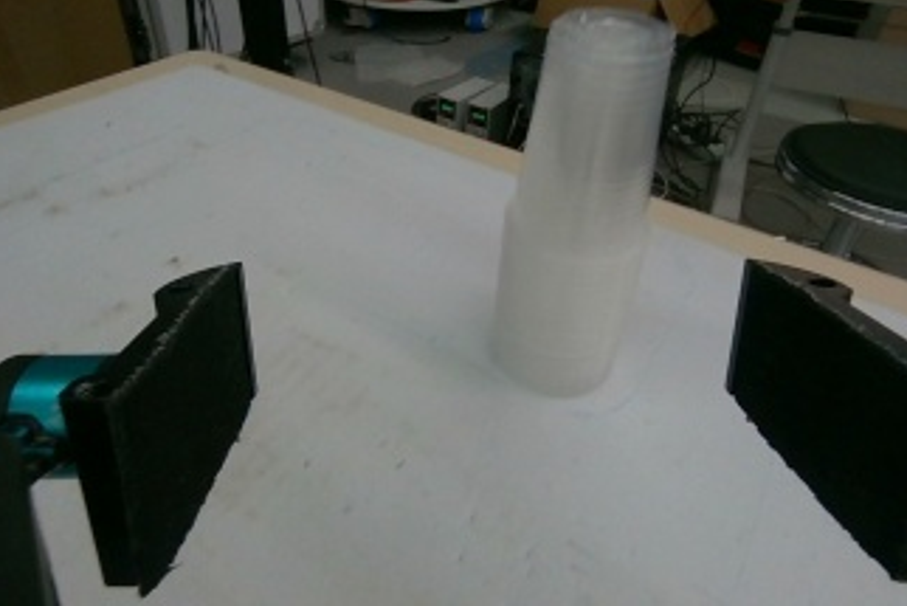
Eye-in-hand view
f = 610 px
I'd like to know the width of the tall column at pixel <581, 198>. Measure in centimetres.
about 5.9 cm
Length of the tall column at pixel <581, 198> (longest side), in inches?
about 7.4 in
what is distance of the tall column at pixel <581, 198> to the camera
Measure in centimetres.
about 26.3 cm
